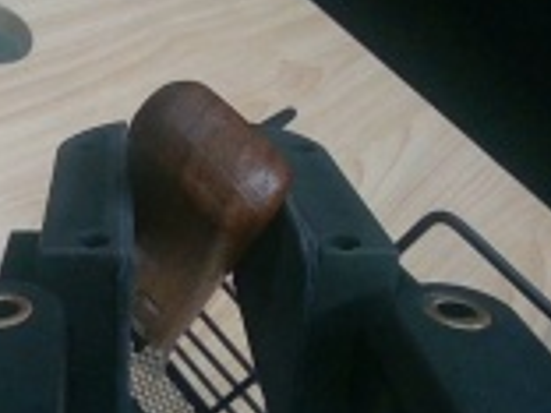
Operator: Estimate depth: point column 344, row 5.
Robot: approximately 1346 millimeters
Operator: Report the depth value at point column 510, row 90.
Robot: approximately 1254 millimeters
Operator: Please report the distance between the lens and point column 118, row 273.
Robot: approximately 75 millimeters
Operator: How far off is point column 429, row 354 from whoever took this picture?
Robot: approximately 70 millimeters
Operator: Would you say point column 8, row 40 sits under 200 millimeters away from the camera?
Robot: no
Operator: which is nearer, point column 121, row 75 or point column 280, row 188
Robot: point column 280, row 188
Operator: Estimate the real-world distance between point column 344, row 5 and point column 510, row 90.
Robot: approximately 301 millimeters
